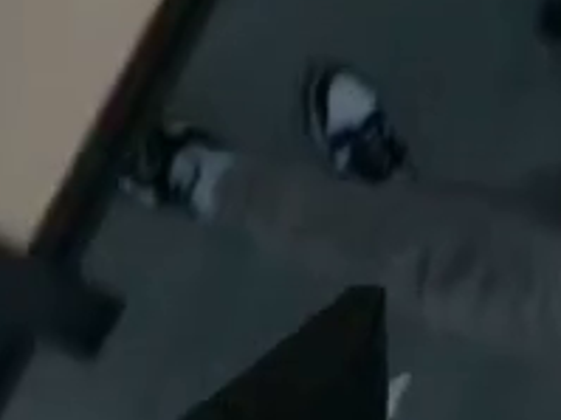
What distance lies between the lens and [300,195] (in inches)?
43.80

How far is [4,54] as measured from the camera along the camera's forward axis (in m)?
0.326

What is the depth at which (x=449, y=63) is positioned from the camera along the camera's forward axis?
1.568m

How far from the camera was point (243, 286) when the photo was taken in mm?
1365

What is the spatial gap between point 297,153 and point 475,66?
0.405 m

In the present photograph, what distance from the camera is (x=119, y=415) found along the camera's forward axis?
4.294 feet

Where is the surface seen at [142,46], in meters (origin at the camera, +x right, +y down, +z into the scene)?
(-0.050, -0.061, 0.352)

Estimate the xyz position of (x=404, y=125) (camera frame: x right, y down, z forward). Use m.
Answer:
(0.213, -0.143, 1.537)

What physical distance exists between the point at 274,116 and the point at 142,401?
44.7cm

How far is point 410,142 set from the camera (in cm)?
154.7

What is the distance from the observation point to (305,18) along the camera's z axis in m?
1.390

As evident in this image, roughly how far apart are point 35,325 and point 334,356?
0.892 ft

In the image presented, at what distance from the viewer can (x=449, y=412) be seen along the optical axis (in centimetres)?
169.2

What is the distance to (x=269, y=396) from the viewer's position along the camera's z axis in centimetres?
7.7

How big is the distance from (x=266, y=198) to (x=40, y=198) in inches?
31.76

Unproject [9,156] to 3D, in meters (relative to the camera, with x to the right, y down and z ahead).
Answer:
(-0.091, -0.019, 0.334)
